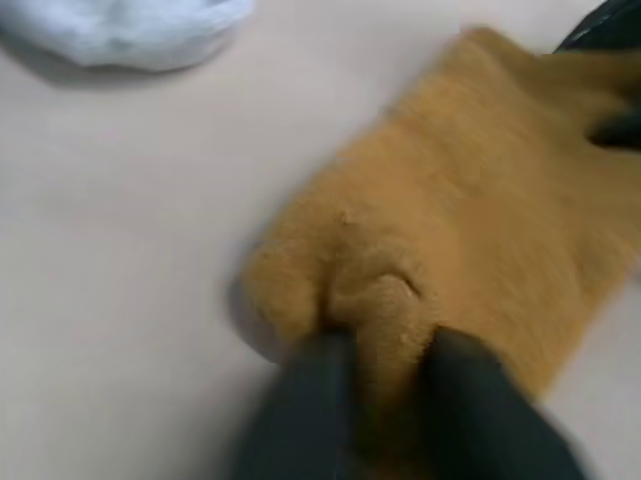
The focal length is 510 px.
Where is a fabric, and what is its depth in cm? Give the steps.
Location: (474, 216)
Opposite edges: (377, 127), (582, 332)
Apparent span = √((582 - 377)² + (332 - 127)²) = 290 px
Physical span ≈ 7.5 cm
Depth = focal length × physical span / apparent span = 510 × 7.5 / 290 = 13.2 cm
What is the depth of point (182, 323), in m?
0.10
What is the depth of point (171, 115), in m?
0.14
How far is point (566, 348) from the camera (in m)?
0.12
